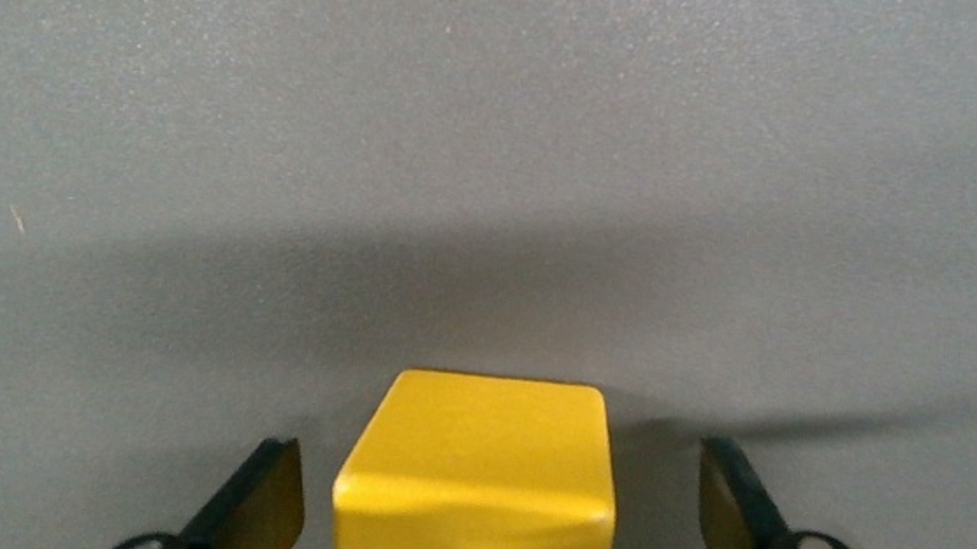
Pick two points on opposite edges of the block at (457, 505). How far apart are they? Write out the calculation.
Real span ≈ 4.7 cm
Endpoints: (334, 505), (614, 505)
Span in the image = 614 − 334 = 280 px
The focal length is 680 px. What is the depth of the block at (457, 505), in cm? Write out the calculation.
Distance from the camera = focal length × real span ÷ span in the image = 680 × 4.7 ÷ 280 = 11.4 cm
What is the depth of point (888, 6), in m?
0.146
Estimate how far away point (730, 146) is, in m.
0.152
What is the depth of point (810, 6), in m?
0.147
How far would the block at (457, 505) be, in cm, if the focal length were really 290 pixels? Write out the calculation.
Distance from the camera = focal length × real span ÷ span in the image = 290 × 4.7 ÷ 280 = 4.9 cm
